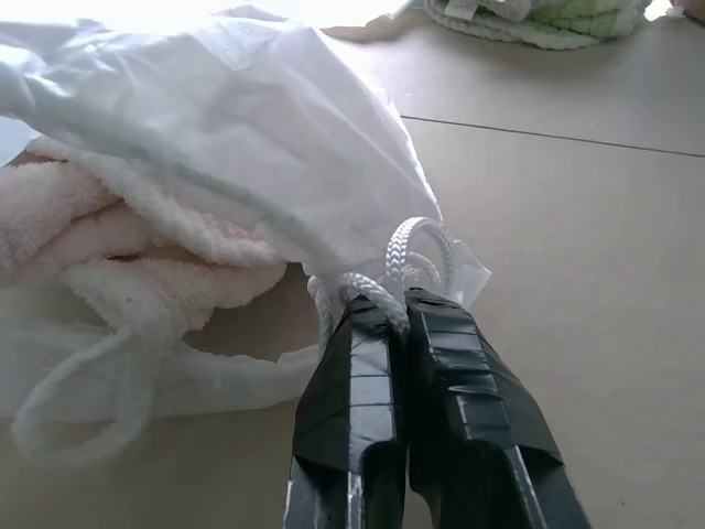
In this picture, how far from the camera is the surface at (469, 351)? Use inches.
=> The surface at (469, 351) sits about 2.6in away.
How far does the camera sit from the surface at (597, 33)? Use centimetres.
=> 33.9cm, roughly.
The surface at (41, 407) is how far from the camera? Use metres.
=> 0.090m from the camera.
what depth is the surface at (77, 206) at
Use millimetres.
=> Maybe 114mm.
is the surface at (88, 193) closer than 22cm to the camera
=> Yes.
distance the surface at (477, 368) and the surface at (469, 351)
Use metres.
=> Straight line: 0.003m.
